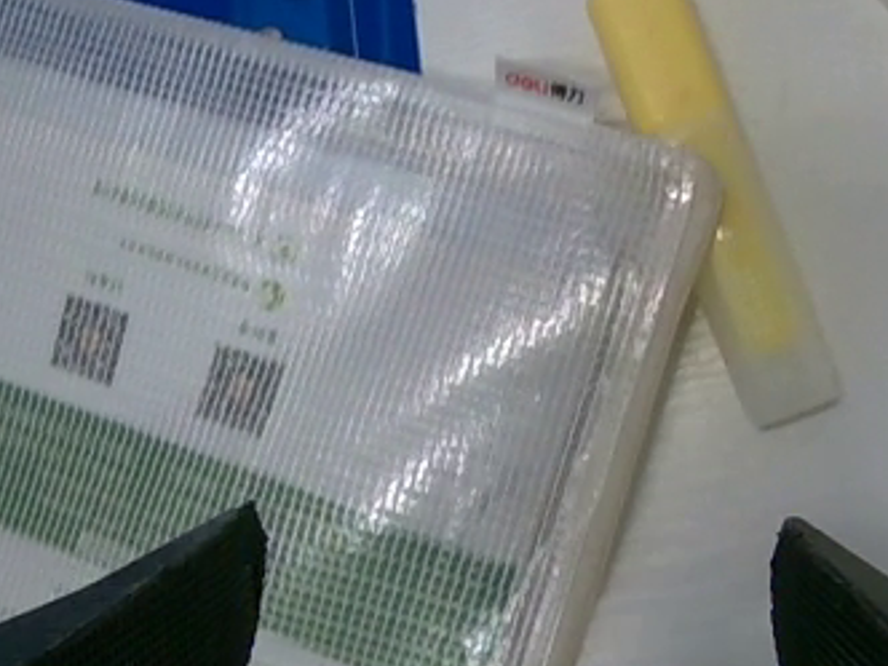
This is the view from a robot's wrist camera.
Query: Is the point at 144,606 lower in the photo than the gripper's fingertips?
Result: yes
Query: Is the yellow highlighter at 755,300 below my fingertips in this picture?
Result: no
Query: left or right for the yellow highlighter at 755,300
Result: right
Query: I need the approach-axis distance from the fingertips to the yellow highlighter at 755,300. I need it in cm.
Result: 10.0
